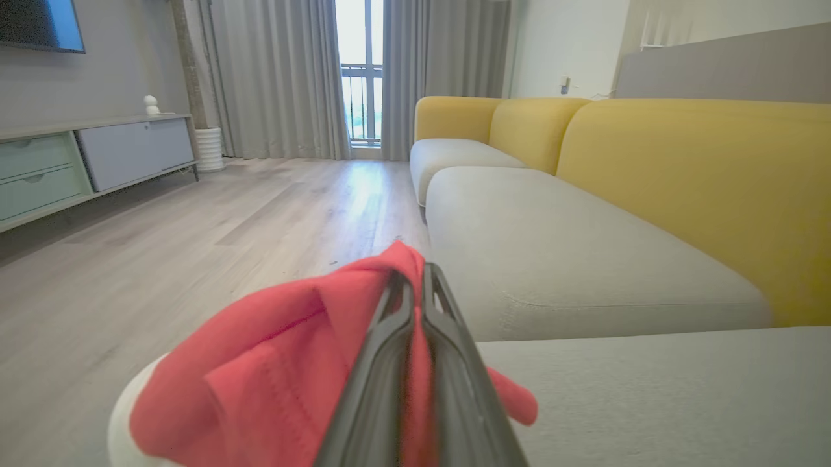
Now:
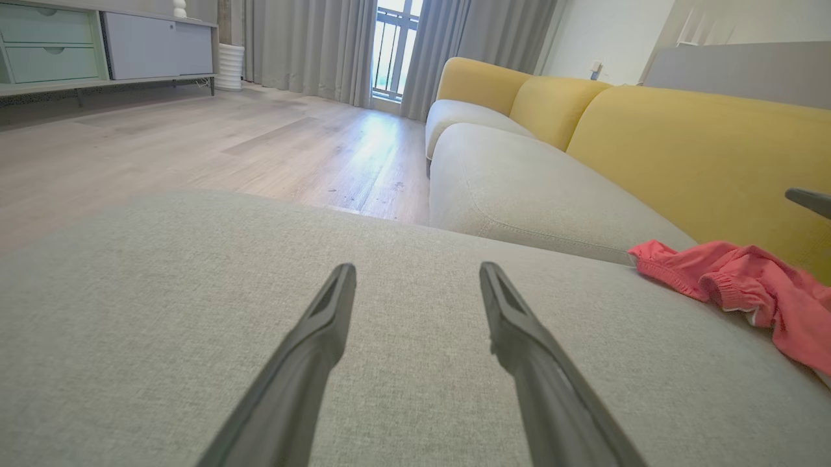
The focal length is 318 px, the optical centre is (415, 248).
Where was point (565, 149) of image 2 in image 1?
[554, 172]
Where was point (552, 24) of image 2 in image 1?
[509, 46]
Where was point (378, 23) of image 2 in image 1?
[344, 78]
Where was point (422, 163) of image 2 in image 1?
[416, 209]
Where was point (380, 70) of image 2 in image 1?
[354, 121]
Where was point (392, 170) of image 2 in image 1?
[387, 223]
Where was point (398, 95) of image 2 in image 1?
[377, 140]
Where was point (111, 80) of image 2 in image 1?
[95, 193]
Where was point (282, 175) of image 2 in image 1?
[280, 257]
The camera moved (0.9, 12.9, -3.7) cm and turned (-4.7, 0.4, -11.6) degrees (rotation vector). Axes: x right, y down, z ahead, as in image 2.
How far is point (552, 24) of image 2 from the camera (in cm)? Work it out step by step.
In image 1: (509, 46)
Lens distortion: small
Corrected for the turn = (509, 46) rotated by (4.7, -0.4, 11.6) degrees = (555, 33)
Disparity in y = 33 - 24 = 9 px, too small to triangulate
Depth ≈ 291.9 cm
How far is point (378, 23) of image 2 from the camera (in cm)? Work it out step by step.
In image 1: (344, 78)
Lens distortion: small
Corrected for the turn = (344, 78) rotated by (4.7, -0.4, 11.6) degrees = (378, 31)
Disparity in y = 31 - 23 = 8 px, too small to triangulate
Depth ≈ 315.0 cm
